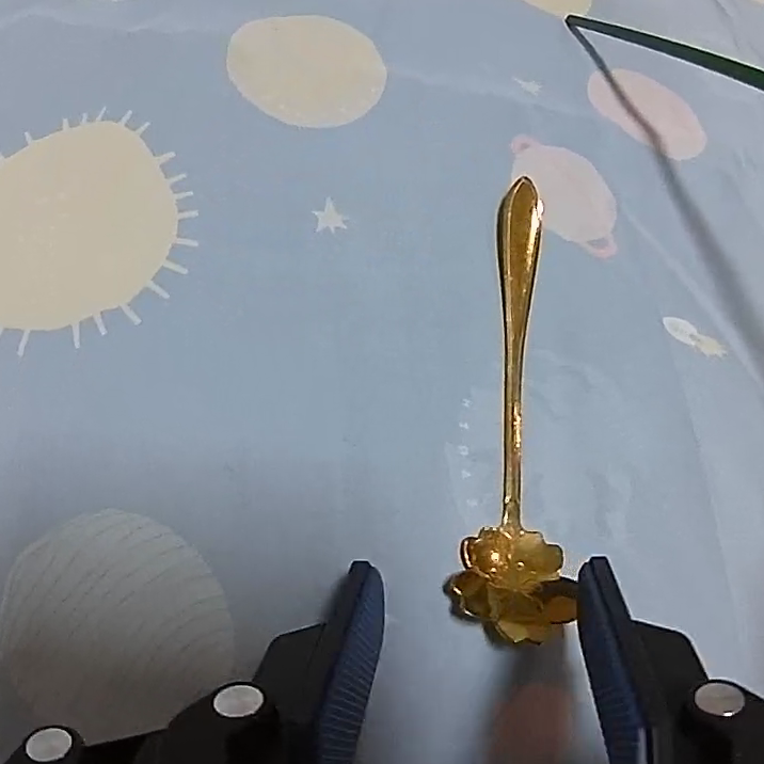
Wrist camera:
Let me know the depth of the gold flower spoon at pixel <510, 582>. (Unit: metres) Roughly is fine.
0.13
